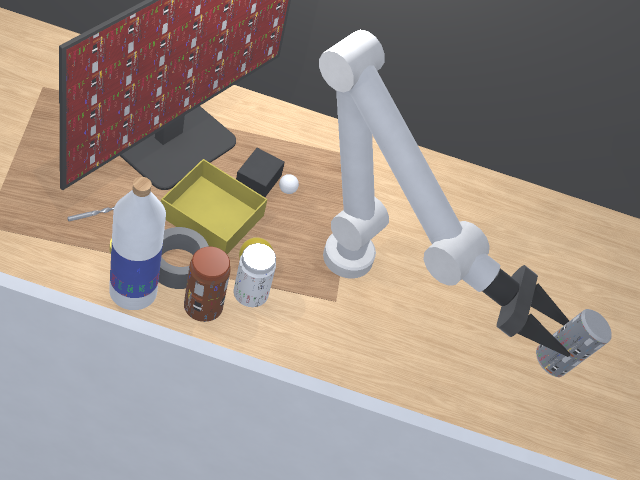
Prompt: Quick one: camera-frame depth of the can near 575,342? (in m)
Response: 1.86 m.

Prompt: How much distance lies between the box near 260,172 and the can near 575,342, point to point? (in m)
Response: 0.73 m.

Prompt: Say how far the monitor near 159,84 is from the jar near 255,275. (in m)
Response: 0.41 m.

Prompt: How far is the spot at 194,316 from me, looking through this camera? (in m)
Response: 2.05 m.

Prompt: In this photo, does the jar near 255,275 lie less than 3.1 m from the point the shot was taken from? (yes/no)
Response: Yes.

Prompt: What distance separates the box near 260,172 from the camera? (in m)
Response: 2.25 m.

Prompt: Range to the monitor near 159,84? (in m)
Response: 2.11 m.

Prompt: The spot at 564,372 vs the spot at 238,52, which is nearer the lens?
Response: The spot at 564,372.

